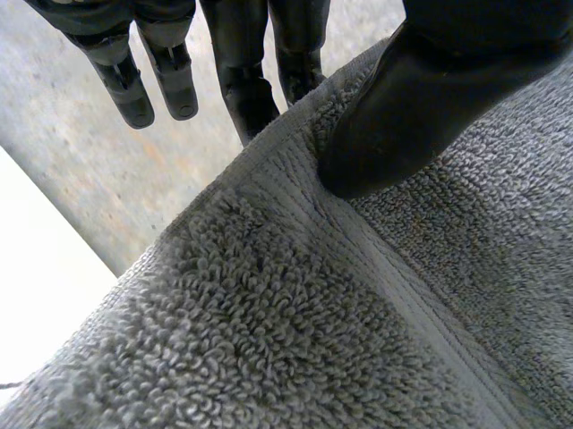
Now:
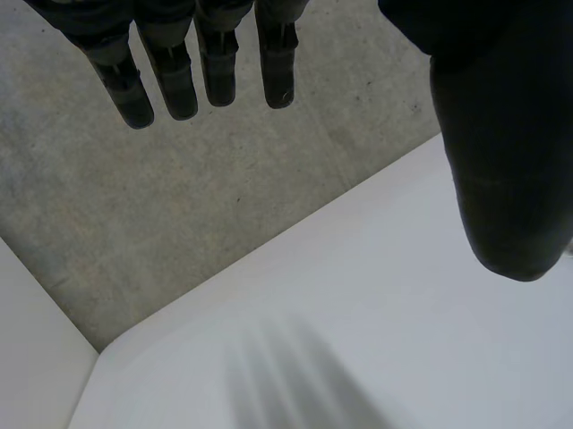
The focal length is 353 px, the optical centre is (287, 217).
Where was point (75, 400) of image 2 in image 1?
out of view
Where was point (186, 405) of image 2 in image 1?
out of view
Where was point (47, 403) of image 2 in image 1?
out of view
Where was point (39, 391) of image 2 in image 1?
out of view
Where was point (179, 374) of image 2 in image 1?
out of view
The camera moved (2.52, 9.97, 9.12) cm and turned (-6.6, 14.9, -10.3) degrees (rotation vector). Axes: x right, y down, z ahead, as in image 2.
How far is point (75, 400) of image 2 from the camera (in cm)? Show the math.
Same point in image 1: out of view, so can't triangulate
Estimated depth ≈ 48.3 cm
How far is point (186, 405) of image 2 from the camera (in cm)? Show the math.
Same point in image 1: out of view, so can't triangulate
Estimated depth ≈ 35.7 cm
